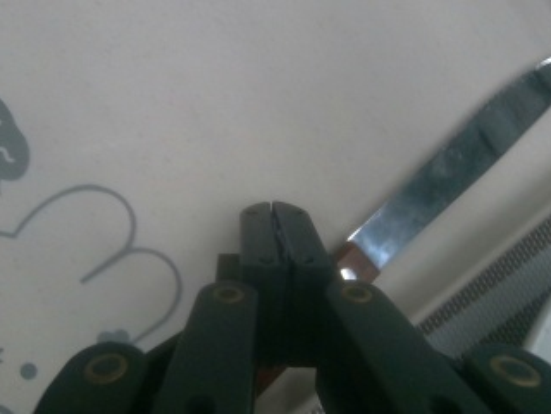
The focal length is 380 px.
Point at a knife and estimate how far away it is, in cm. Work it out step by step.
Pixel: (467, 163)
Opposite edges: (457, 132), (490, 166)
Apparent span = sqrt((490 - 457)^2 + (166 - 132)^2) = 47 px
True span: about 1.6 cm
Depth = focal length * true span / apparent span = 380 * 1.6 / 47 = 12.9 cm
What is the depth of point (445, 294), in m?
0.099
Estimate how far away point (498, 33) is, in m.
0.125
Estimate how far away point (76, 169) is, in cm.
11.0
